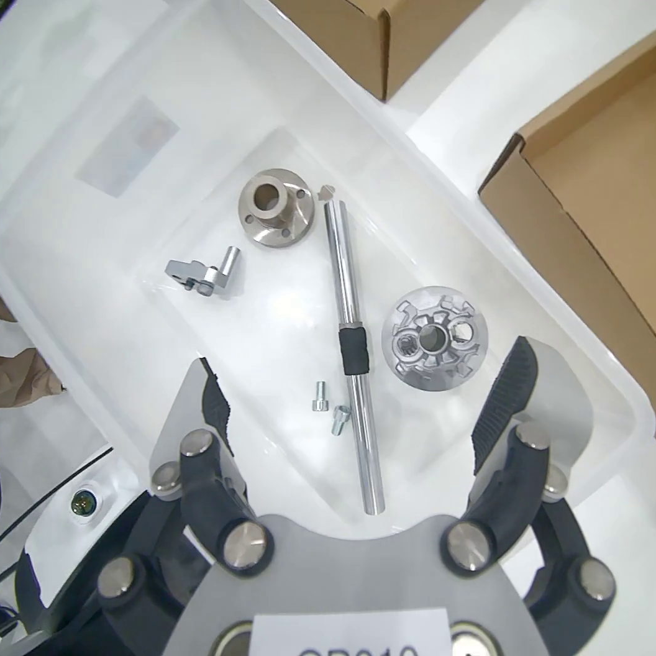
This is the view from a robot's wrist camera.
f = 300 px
If the camera stays put, does the round toothed gear hub need to go right or left to end up horizontally centred?
left
Is the round flange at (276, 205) narrow enough to fit between gripper fingers that open to 10 centimeters? (Y/N)
Y
Toward the round flange: must the round toothed gear hub shift left or right in the frame?
left
To drag the round toothed gear hub across to the round flange, does it go up or down in the image?
up
